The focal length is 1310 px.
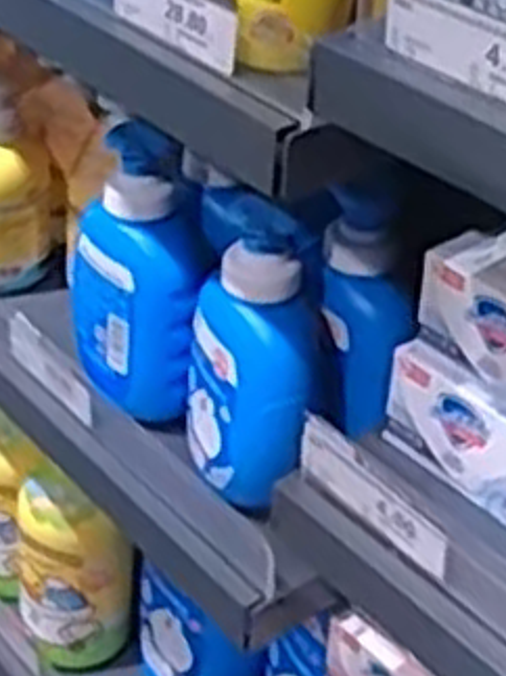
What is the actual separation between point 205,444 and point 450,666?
0.673 ft

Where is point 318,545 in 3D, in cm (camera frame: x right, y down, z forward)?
(3.4, 10.7, 70.0)

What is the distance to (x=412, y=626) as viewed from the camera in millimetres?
699

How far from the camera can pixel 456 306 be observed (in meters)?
0.65

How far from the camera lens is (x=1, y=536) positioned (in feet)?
3.66

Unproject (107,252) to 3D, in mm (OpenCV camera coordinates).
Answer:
(-92, -55, 833)

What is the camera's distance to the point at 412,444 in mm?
700

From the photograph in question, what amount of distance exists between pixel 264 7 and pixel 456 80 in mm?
138

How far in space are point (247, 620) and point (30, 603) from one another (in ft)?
1.22

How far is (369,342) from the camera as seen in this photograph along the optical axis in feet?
2.65

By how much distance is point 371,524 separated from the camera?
64.6 centimetres

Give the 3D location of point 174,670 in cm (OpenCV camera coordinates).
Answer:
(-6.1, 25.6, 104.6)

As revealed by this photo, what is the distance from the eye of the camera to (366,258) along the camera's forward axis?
2.538 feet

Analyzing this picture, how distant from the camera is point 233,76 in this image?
61.7cm

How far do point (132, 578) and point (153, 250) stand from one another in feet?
1.18

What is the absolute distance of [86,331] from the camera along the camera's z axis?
34.05 inches

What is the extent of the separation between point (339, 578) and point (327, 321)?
0.15m
